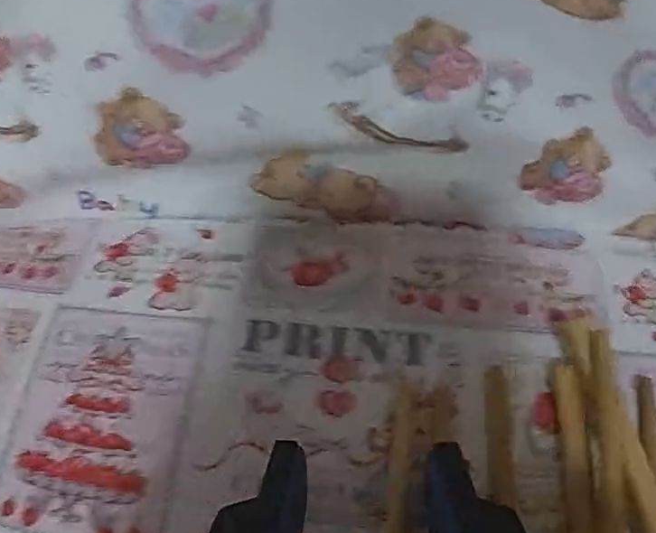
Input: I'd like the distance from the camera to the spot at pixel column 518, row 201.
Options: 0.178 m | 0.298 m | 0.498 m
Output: 0.178 m
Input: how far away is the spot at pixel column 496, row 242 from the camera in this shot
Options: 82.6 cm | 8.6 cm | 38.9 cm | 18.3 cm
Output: 18.3 cm
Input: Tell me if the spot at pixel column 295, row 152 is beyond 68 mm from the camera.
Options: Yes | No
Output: Yes
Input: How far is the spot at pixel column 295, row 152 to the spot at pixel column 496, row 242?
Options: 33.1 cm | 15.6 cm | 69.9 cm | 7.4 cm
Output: 7.4 cm
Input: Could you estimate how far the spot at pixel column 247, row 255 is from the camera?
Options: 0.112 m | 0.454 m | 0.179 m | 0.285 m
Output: 0.179 m
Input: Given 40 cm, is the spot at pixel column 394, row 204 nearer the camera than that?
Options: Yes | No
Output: Yes
